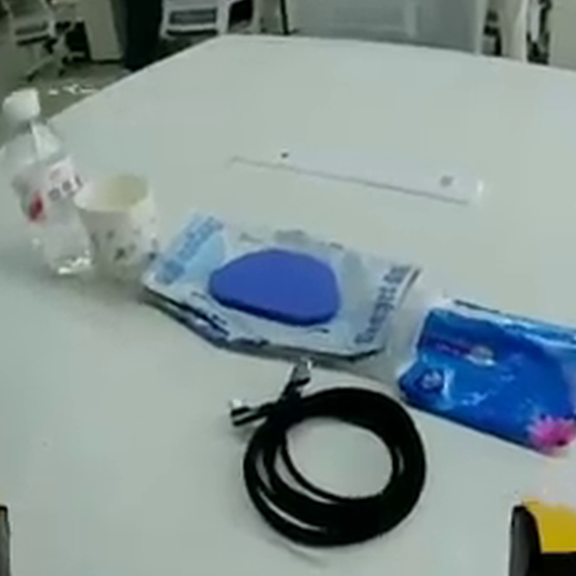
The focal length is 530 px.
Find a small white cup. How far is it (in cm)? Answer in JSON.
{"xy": [125, 229], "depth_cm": 42.5}
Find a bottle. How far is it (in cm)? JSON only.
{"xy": [40, 170], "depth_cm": 42.3}
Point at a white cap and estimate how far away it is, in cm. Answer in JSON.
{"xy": [18, 105], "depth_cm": 39.9}
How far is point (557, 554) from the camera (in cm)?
7.8
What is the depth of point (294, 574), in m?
0.246
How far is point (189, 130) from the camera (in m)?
0.741
